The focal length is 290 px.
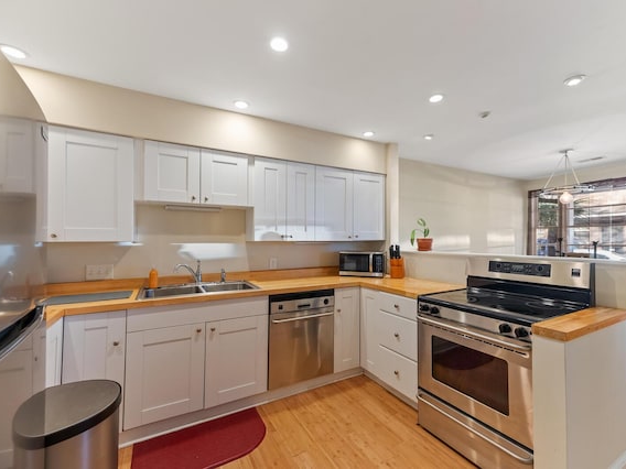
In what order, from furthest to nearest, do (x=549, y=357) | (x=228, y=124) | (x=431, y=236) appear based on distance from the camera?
(x=431, y=236)
(x=228, y=124)
(x=549, y=357)

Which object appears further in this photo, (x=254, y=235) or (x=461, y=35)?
(x=254, y=235)

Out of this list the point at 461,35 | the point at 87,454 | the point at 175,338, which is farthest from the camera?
the point at 175,338

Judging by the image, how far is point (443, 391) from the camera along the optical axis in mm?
1874

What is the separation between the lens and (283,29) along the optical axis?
1615mm

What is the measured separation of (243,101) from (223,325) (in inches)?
71.3

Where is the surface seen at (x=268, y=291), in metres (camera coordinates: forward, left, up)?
(2.36, 0.35, -0.46)

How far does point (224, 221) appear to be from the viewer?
2.87 meters

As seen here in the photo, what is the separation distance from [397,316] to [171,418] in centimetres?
181

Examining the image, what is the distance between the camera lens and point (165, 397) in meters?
2.01

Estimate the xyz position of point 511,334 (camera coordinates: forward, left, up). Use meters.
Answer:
(1.50, -1.06, -0.53)

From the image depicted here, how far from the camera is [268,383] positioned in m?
2.34

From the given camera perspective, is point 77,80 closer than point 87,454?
No

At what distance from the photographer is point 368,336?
2.67m

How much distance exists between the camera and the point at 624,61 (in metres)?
1.80

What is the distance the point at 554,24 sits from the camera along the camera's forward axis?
1.49m

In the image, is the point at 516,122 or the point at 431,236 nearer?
the point at 516,122

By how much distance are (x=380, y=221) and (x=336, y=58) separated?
196 cm

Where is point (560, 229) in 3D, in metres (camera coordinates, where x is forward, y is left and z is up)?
(5.13, -4.56, 0.09)

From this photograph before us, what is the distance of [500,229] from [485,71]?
4.21 meters

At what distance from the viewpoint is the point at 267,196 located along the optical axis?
2.79 m

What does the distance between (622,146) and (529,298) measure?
3.38 m

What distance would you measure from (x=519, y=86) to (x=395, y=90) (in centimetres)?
93
